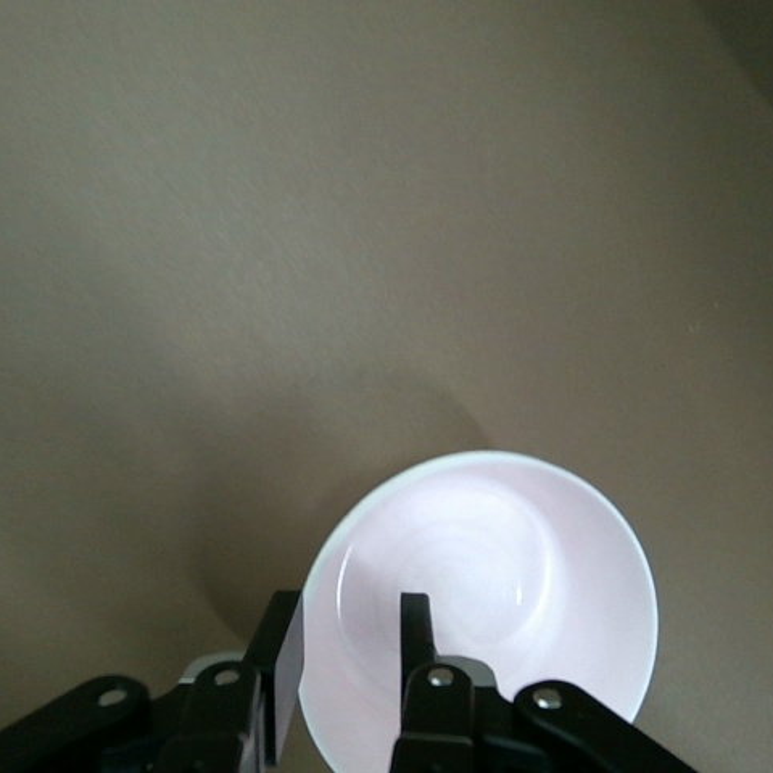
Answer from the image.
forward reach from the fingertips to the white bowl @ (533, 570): 6 cm.
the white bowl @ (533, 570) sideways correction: 6 cm right.
